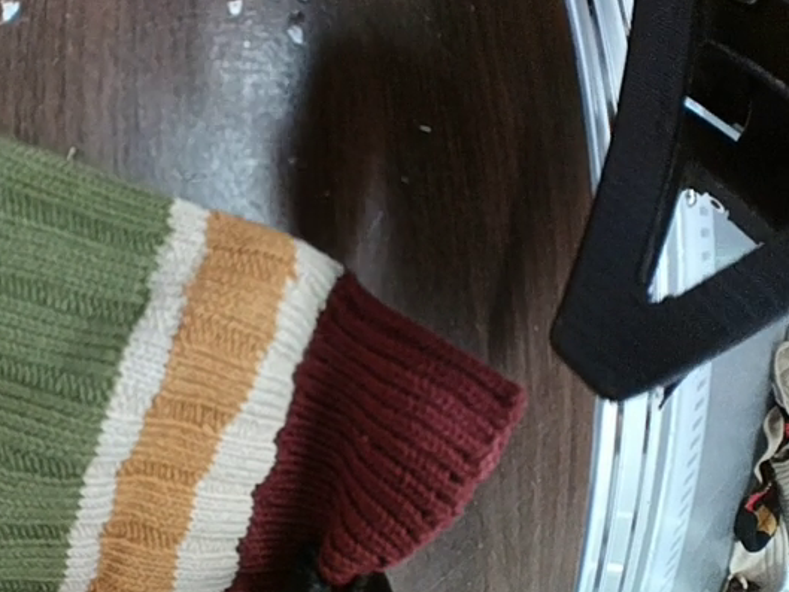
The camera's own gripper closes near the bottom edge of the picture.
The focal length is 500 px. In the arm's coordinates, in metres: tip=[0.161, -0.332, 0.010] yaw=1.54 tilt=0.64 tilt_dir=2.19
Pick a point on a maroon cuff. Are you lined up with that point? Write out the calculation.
Maroon cuff: at (401, 422)
Going straight down, the gripper lands at: (319, 552)
Error right in the image ~ 0.003 m
Error up in the image ~ 0.034 m
Image right, in the arm's axes = (cos(yaw), sin(yaw)) = (cos(1.54), sin(1.54)) = (0.031, 1.000)
Image up, in the arm's axes = (-sin(yaw), cos(yaw)) = (-1.000, 0.031)
Move = error right * image right + error up * image up = 0.003 * (0.031, 1.000) + 0.034 * (-1.000, 0.031) = (-0.034, 0.004) m
New position = tip + move = (0.161, -0.332) + (-0.034, 0.004) = (0.127, -0.328) m
Length of the move = sqrt((-0.034)**2 + 0.004**2) = 0.034 m
Lined up (within 0.02 m)? 0.034 >= 0.02, so no
